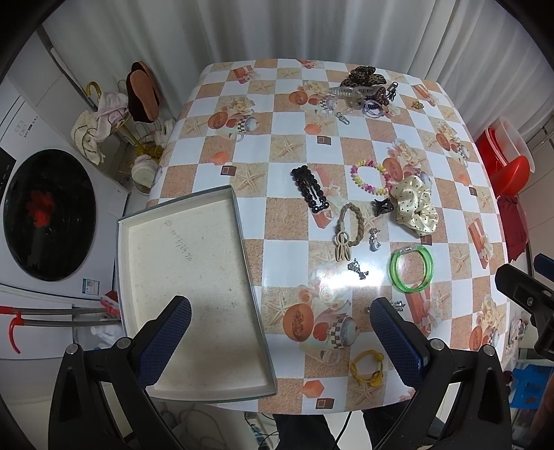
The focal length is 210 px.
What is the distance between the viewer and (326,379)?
24.7 centimetres

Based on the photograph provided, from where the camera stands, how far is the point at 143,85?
509 millimetres

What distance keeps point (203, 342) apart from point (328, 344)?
176mm

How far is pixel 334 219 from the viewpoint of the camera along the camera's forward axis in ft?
1.025

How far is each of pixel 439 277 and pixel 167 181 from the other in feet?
1.639

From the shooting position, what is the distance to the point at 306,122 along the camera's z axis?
367mm

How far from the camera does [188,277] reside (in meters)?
0.287

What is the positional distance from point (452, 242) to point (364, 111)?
1.038 ft

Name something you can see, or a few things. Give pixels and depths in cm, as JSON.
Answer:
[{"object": "table", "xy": [301, 145], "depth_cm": 35.1}]

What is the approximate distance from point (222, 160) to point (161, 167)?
0.127 meters

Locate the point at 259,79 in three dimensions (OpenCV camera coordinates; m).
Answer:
(-0.048, -0.383, 0.417)

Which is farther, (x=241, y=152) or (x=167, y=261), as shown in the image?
(x=241, y=152)

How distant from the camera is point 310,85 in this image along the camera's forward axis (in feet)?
1.329

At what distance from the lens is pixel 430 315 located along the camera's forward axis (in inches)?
10.29

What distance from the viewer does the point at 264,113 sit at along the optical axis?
1.243ft

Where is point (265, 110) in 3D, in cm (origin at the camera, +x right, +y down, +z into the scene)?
(-2.8, -25.5, 38.1)

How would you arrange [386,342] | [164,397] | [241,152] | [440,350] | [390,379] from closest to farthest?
[440,350] → [386,342] → [164,397] → [390,379] → [241,152]
